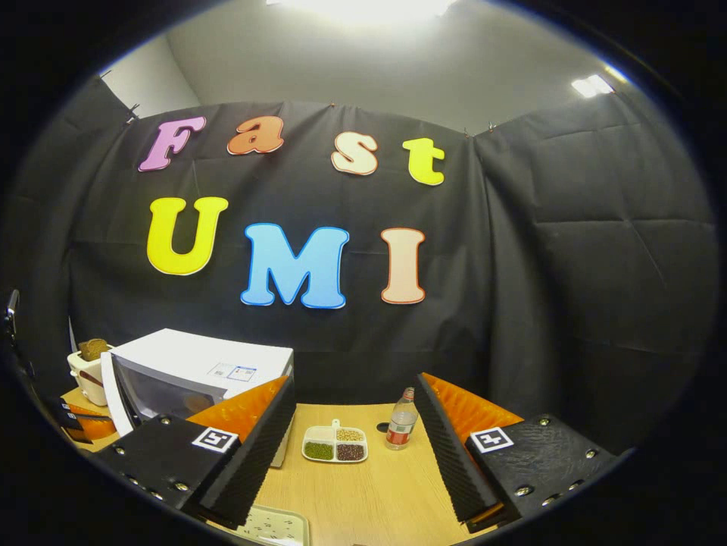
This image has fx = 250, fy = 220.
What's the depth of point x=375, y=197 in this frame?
Roughly 839 mm.
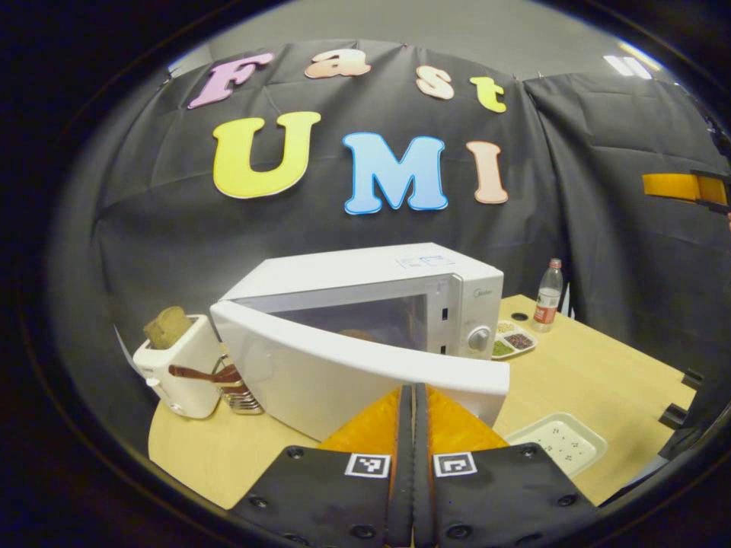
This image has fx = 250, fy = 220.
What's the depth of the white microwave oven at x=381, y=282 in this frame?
Roughly 342 mm.
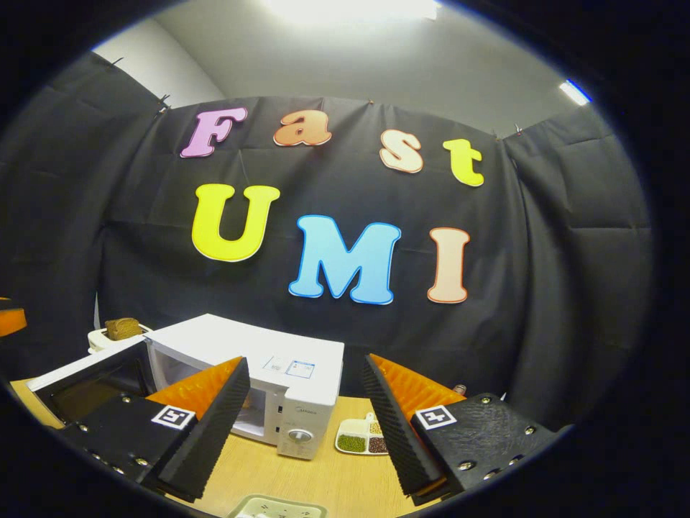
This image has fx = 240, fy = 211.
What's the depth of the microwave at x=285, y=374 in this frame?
Roughly 334 mm.
